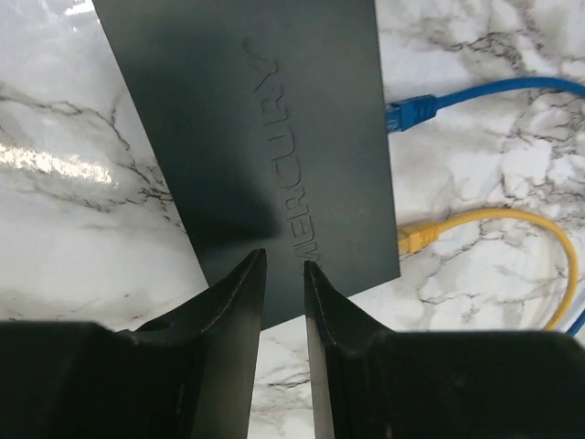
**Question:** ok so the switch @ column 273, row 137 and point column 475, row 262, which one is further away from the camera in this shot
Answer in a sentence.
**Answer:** Comparing the switch @ column 273, row 137 with point column 475, row 262, the object at greater depth is point column 475, row 262.

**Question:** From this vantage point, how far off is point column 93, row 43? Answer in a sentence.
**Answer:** Looking through the camera, point column 93, row 43 is about 13.7 centimetres away.

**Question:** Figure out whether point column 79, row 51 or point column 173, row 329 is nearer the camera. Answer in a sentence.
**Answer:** Point column 173, row 329 and point column 79, row 51 differ in depth, and the closer of them is point column 173, row 329.

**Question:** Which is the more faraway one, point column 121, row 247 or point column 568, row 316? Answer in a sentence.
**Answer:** Of the two, point column 121, row 247 and point column 568, row 316, the farther is point column 568, row 316.

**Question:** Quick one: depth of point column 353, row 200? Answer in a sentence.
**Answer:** By my estimate, point column 353, row 200 is 17.1 centimetres from the camera.

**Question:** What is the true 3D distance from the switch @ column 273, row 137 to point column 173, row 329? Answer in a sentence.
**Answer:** The estimated distance from point column 173, row 329 to the switch @ column 273, row 137 is 9.2 centimetres.

